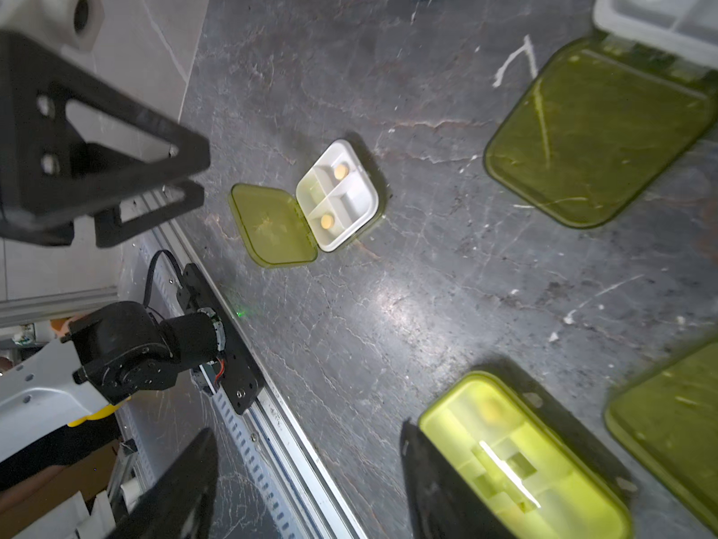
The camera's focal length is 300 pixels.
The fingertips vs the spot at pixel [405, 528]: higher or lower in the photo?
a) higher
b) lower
a)
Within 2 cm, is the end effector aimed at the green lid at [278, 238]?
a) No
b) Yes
a)
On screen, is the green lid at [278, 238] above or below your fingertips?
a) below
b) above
b)
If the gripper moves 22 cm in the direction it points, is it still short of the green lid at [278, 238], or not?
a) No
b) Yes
a)
